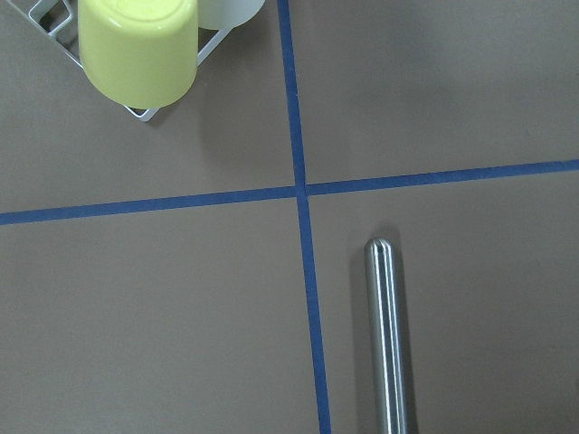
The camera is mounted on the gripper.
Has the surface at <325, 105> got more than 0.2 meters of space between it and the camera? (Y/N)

Y.

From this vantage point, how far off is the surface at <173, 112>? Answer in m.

0.365

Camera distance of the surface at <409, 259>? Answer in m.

0.367

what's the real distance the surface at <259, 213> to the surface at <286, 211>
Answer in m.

0.024

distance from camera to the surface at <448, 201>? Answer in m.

0.369

